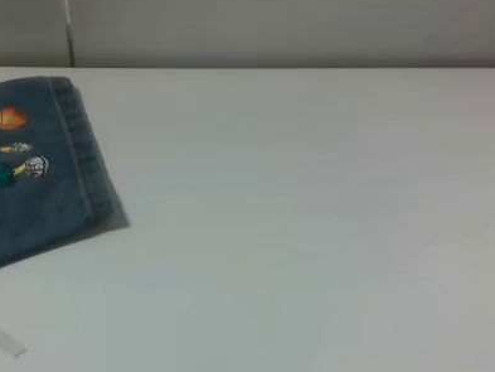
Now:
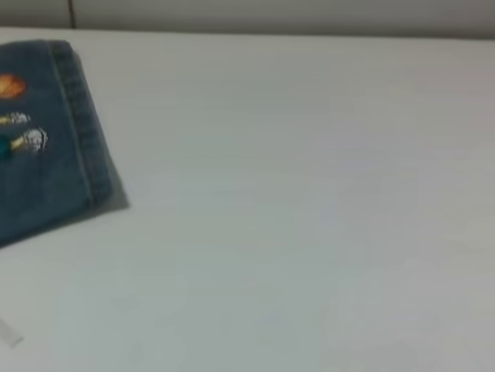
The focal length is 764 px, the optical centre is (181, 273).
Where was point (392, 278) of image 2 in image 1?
[389, 285]
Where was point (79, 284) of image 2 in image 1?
[81, 297]
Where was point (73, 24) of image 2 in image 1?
[73, 63]
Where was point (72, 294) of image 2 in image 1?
[74, 307]
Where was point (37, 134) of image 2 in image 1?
[38, 161]
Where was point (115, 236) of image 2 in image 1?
[115, 253]
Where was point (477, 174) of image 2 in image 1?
[469, 188]
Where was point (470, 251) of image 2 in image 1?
[465, 259]
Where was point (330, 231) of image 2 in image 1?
[327, 243]
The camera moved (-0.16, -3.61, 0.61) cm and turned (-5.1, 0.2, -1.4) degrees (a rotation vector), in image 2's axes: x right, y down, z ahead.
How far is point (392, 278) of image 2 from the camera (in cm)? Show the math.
Same point in image 1: (389, 285)
Lens distortion: small
Without the rotation = (389, 285) rotated by (5.1, -0.2, 1.4) degrees = (387, 222)
Parallax in y = 222 - 278 = -56 px
Pixels from centre = 222 - 273 = -51 px
Depth = (focal length * move down - pixels from centre * move ahead) / parallax = (764 * (-3.61) - (-51) * 0.61) / (-56) = (-2758.04 - (-31.11)) / (-56) = -2726.93 / (-56) = 48.7 cm
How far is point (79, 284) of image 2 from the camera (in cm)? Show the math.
Same point in image 1: (81, 297)
Lens distortion: small
Without the rotation = (81, 297) rotated by (5.1, -0.2, 1.4) degrees = (78, 226)
Parallax in y = 226 - 284 = -58 px
Pixels from centre = 226 - 273 = -47 px
Depth = (focal length * move down - pixels from centre * move ahead) / parallax = (764 * (-3.61) - (-47) * 0.61) / (-58) = (-2758.04 - (-28.67)) / (-58) = -2729.37 / (-58) = 47.1 cm
